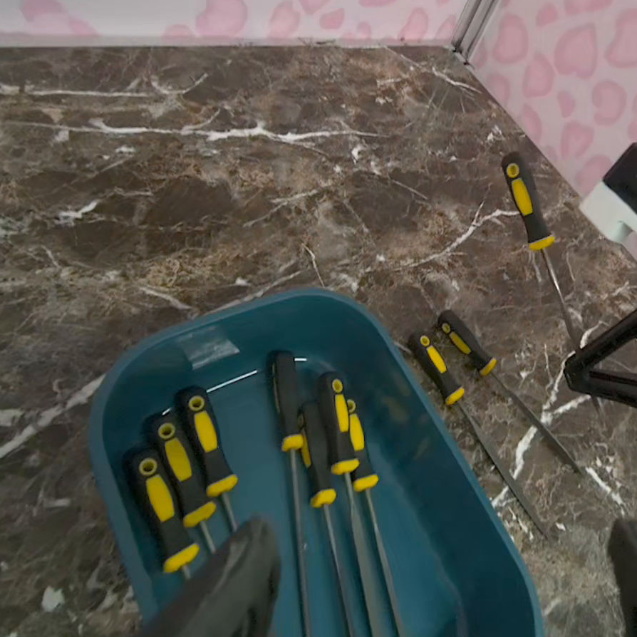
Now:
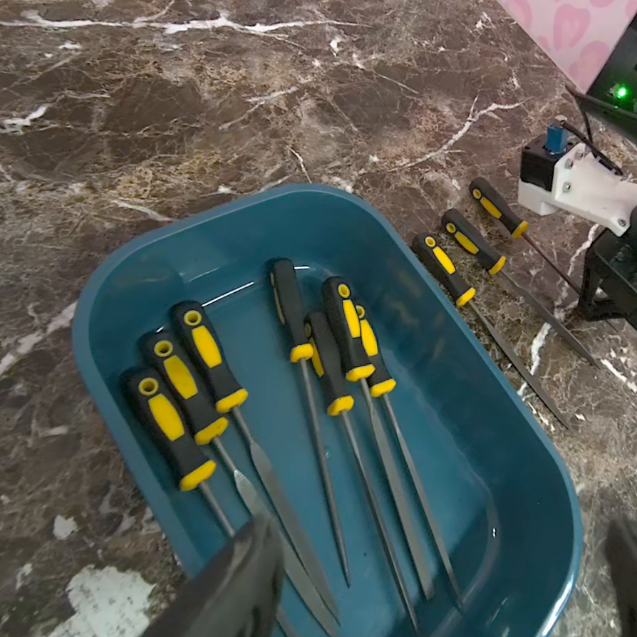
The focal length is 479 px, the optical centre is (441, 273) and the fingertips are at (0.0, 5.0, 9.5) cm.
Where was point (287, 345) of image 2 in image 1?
[280, 434]
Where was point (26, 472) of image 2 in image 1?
[26, 541]
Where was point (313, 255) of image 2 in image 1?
[312, 349]
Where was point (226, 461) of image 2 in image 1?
[209, 545]
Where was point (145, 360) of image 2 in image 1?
[148, 440]
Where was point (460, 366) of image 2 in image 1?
[440, 466]
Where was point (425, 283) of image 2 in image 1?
[411, 384]
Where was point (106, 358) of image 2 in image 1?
[114, 436]
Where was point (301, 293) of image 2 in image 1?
[298, 385]
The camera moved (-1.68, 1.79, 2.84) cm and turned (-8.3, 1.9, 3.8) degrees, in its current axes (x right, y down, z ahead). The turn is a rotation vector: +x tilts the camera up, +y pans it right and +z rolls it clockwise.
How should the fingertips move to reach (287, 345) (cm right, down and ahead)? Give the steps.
In image 1: (280, 434)
Lens distortion: small, but non-square pixels can throw off triangulation
Estimated depth ≈ 29.1 cm
Right of the camera ≈ -9.3 cm
Down from the camera ≈ 4.0 cm
Offset = (right, down, depth) − fingertips = (-9.3, 4.0, 29.1) − (0.0, 5.0, 9.5) = (-9.3, -1.0, 19.6) cm
If I closed now, would that point be between the fingertips? no
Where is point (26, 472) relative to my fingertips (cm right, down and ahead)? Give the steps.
In image 1: (26, 541)
Lens distortion: small, but non-square pixels can throw off triangulation
Estimated depth ≈ 21.7 cm
Right of the camera ≈ -18.8 cm
Down from the camera ≈ 8.4 cm
Offset = (right, down, depth) − fingertips = (-18.8, 8.4, 21.7) − (0.0, 5.0, 9.5) = (-18.8, 3.4, 12.2) cm
If I closed now, would that point be between the fingertips? no
